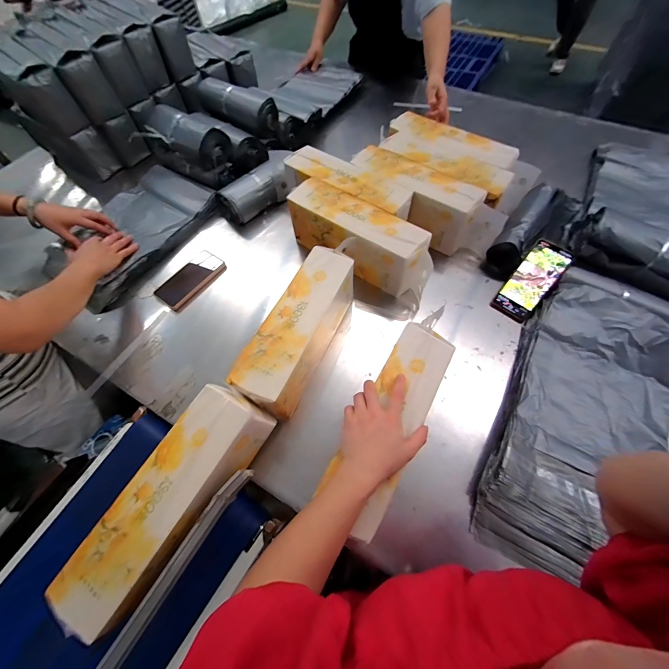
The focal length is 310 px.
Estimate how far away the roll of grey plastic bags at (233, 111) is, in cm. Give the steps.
Edge pixels: (197, 89), (277, 122)
Real size across the line of sight ≈ 24.9 cm
Apparent size = sqrt((277 - 197)^2 + (122 - 89)^2) = 87 px
Depth = focal length * real size / apparent size = 310 * 24.9 / 87 = 88.7 cm
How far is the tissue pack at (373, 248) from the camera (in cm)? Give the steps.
Edge pixels: (287, 203), (433, 271)
Real size across the line of sight ≈ 35.8 cm
Apparent size = sqrt((433 - 287)^2 + (271 - 203)^2) = 161 px
Depth = focal length * real size / apparent size = 310 * 35.8 / 161 = 68.9 cm
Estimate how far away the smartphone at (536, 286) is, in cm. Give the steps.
Edge pixels: (558, 247), (505, 315)
Real size across the line of sight ≈ 18.4 cm
Apparent size = sqrt((558 - 505)^2 + (315 - 247)^2) = 86 px
Depth = focal length * real size / apparent size = 310 * 18.4 / 86 = 66.3 cm
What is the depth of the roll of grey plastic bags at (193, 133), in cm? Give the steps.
Edge pixels: (148, 118), (231, 159)
Real size across the line of sight ≈ 24.9 cm
Apparent size = sqrt((231 - 148)^2 + (159 - 118)^2) = 93 px
Depth = focal length * real size / apparent size = 310 * 24.9 / 93 = 83.0 cm
